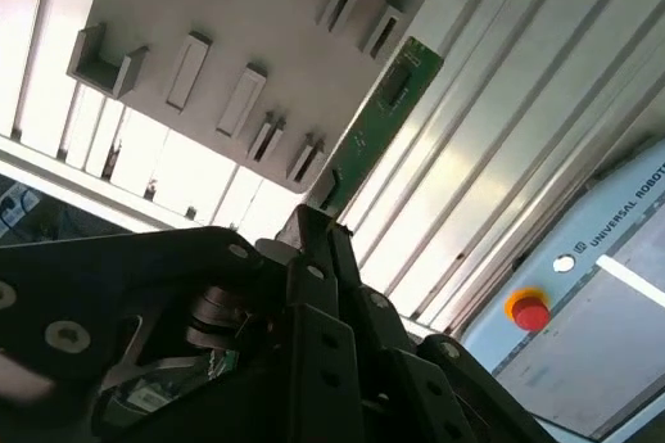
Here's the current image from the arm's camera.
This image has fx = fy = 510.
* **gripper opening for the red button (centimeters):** 3.1
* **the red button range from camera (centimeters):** 43.1
